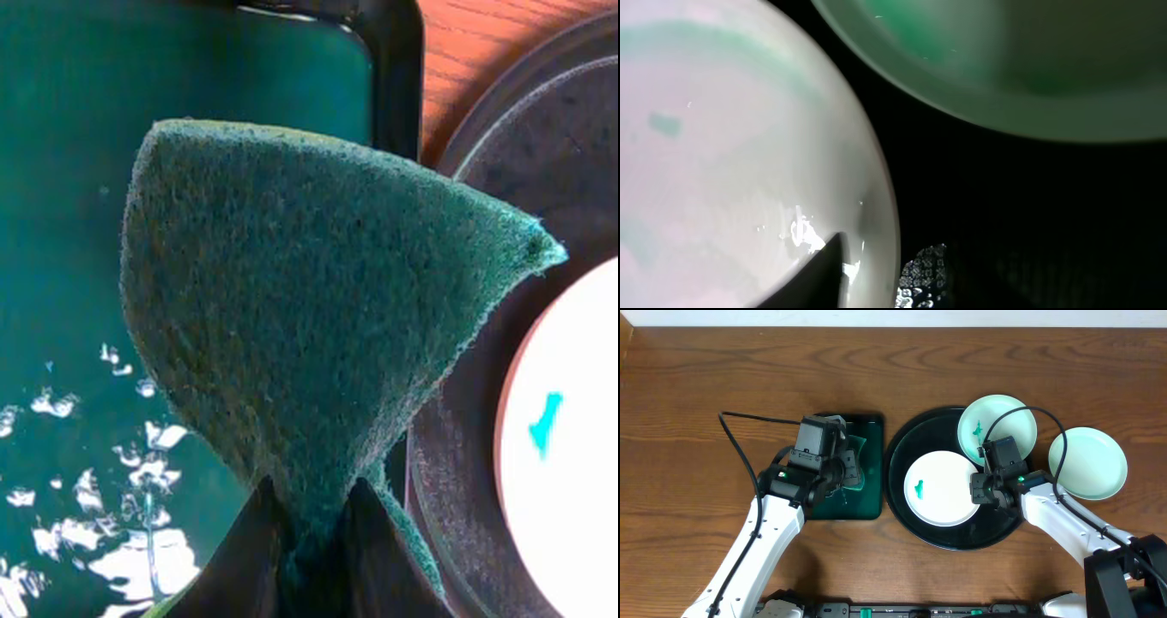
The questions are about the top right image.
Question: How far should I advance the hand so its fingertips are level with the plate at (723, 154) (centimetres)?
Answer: Roughly 2.9 centimetres.

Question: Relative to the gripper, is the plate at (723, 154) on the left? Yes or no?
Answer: Yes

